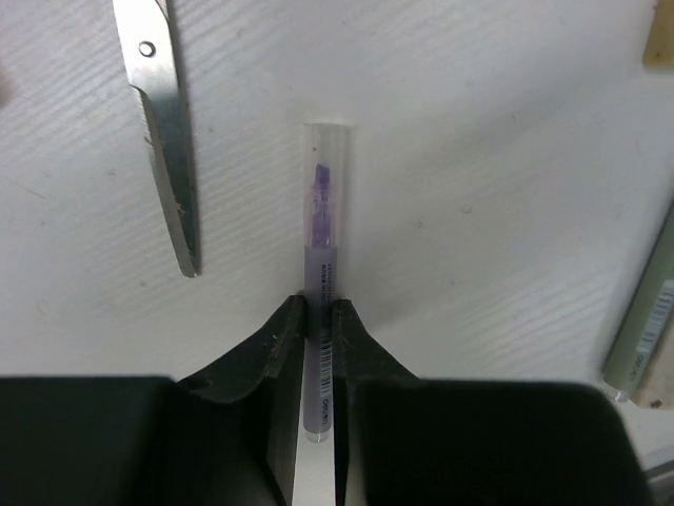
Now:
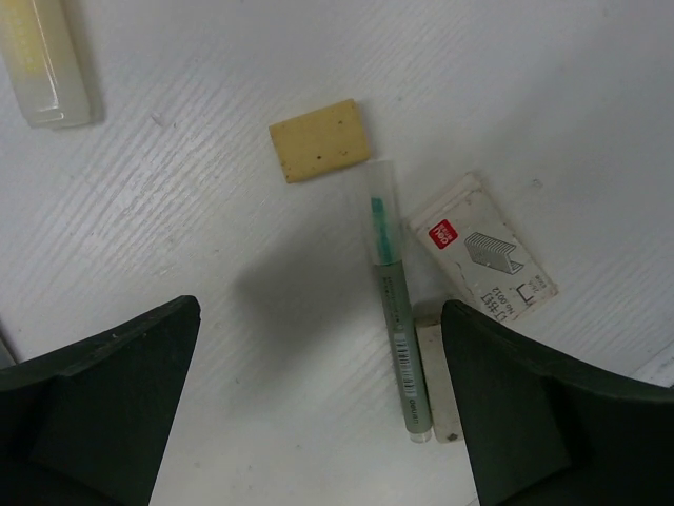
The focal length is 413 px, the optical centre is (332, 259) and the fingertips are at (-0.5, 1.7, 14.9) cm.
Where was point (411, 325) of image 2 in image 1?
out of view
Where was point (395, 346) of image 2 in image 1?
[658, 292]
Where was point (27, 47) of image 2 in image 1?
out of view
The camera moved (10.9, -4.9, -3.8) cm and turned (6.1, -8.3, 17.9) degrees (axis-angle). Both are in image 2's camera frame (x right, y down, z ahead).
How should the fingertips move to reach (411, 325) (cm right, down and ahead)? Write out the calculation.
Same point in image 1: out of view, so can't triangulate
Depth by eye: about 16.5 cm
Right of the camera = (x - centre x) * depth / focal length = (411 - 332) * 16.5 / 413 = 3.2 cm
Down from the camera = (y - centre y) * depth / focal length = (325 - 259) * 16.5 / 413 = 2.6 cm
Offset = (right, down, depth) - fingertips = (3.2, 2.6, 16.5) - (-0.5, 1.7, 14.9) = (3.7, 0.9, 1.6) cm
Between the fingers? no
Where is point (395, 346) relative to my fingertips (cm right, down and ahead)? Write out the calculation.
Same point in image 1: (658, 292)
Lens distortion: small
Without the rotation = (658, 292) rotated by (-6.1, 8.3, -17.9) degrees = (769, 217)
Shift in x = 769 - 395 = 374 px
Pixels from centre = 769 - 332 = 437 px
Depth = (focal length * move right - pixels from centre * move ahead) / shift = (413 * 10.9 - 437 * (-3.8)) / 374 = (4501.7 - (-1660.6)) / 374 = 6162.3 / 374 = 16.5 cm
Right of the camera = (x - centre x) * depth / focal length = (395 - 332) * 16.5 / 413 = 2.5 cm
Down from the camera = (y - centre y) * depth / focal length = (346 - 259) * 16.5 / 413 = 3.5 cm
Offset = (right, down, depth) - fingertips = (2.5, 3.5, 16.5) - (-0.5, 1.7, 14.9) = (3.0, 1.8, 1.6) cm
Between the fingers? no
